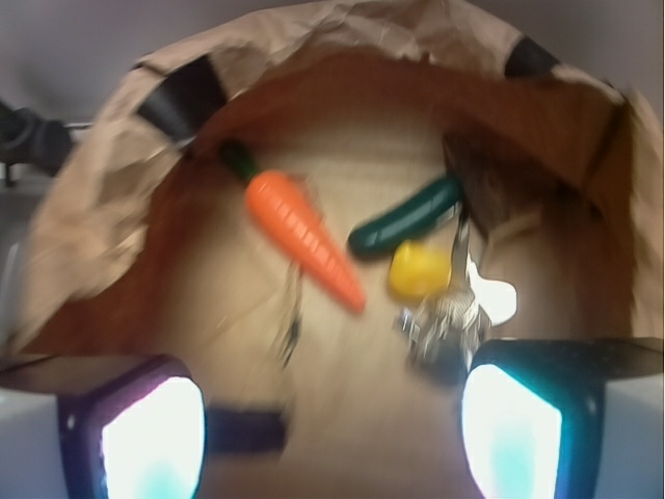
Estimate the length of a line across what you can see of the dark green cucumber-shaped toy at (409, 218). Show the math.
Actual span ≈ 7.6 cm
Edges: (353, 253), (461, 188)
Span in pixels = √((461 − 353)² + (253 − 188)²) = 126 px
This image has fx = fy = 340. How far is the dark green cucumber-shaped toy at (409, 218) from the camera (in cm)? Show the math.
Distance from the camera = focal length × actual span / span in pixels = 340 × 7.6 / 126 = 20.5 cm
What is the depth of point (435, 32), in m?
0.148
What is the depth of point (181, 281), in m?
0.215
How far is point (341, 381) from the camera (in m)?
0.194
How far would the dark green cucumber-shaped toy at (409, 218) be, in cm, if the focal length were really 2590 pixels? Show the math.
Distance from the camera = focal length × actual span / span in pixels = 2590 × 7.6 / 126 = 156.2 cm
